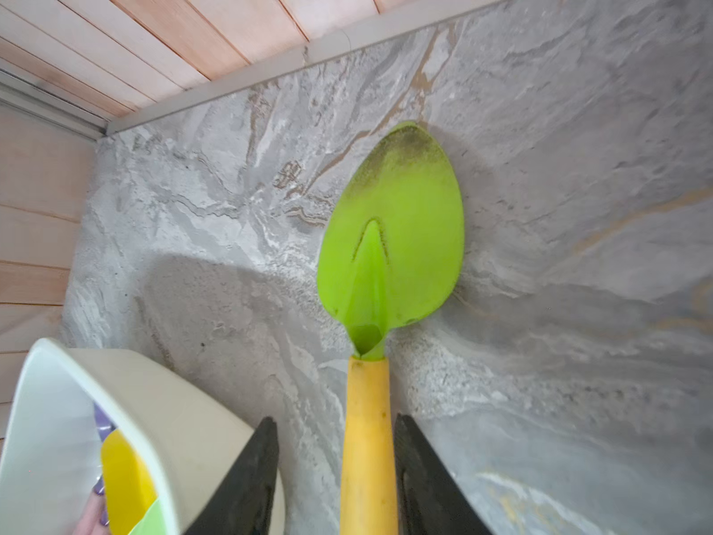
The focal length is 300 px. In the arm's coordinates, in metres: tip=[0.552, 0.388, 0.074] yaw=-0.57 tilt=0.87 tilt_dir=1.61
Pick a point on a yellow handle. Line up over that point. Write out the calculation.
Yellow handle: pixel (367, 500)
Going straight down, the gripper lands at: (370, 420)
Offset right in the picture ≈ -0.003 m
Offset up in the picture ≈ -0.025 m
Picture right, in the arm's axes = (cos(yaw), sin(yaw)) = (cos(-0.57), sin(-0.57)) = (0.842, -0.540)
Picture up, in the arm's axes = (-sin(yaw), cos(yaw)) = (0.540, 0.842)
Move = offset right · picture right + offset up · picture up = -0.003 · (0.842, -0.540) + (-0.025) · (0.540, 0.842) = (-0.016, -0.019) m
New position = tip + move = (0.552, 0.388) + (-0.016, -0.019) = (0.536, 0.369) m
Distance to move = √((-0.016)² + (-0.019)²) = 0.025 m
Lined up before the move (within 0.02 m)? 0.025 ≥ 0.02, so no
